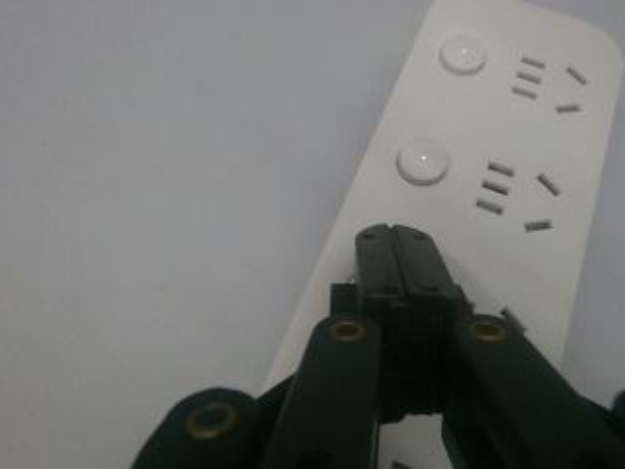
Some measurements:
How far back from the lens is the surface at (579, 346)? (in millimeters) Answer in JSON.

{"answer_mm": 130}

Depth to the surface at (143, 92), please. (in millimeters) Answer in JSON.

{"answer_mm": 173}

does the surface at (467, 430) sit further than 120 millimetres away from the lens
Answer in JSON.

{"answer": false}

Give me the depth of the surface at (276, 51). (in millimeters) Answer in JSON.

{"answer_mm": 177}

What's the z-distance of the surface at (350, 210) from the camera? (in millimeters) Answer in JSON.

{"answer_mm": 117}

In this picture, how far from the camera is the surface at (153, 286)? (in millimeters) Answer in JSON.

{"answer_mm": 145}

What distance is the surface at (73, 362) from the camera at? (in millimeters) Answer in JSON.

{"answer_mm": 137}

